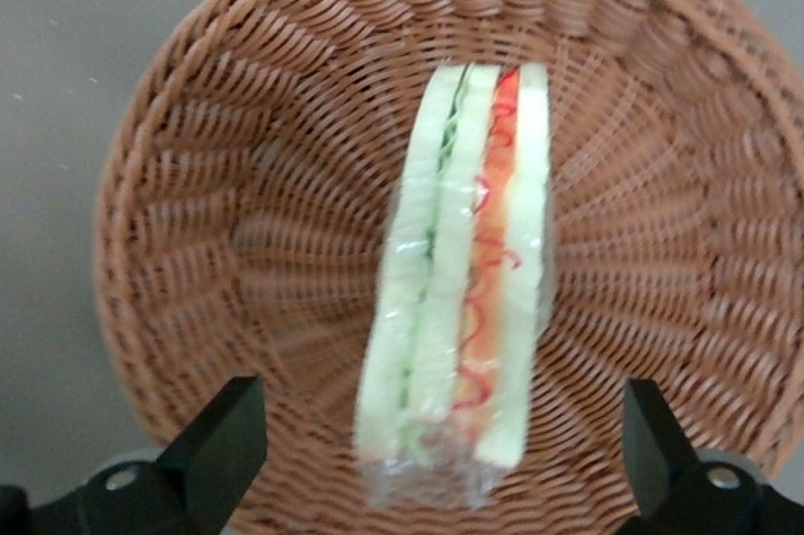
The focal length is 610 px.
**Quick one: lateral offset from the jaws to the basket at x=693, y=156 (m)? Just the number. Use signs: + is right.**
+0.101

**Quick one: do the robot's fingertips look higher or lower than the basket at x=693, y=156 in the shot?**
Lower

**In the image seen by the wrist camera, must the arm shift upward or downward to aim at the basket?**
up

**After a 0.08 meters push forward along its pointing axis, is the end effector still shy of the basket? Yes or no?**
Yes

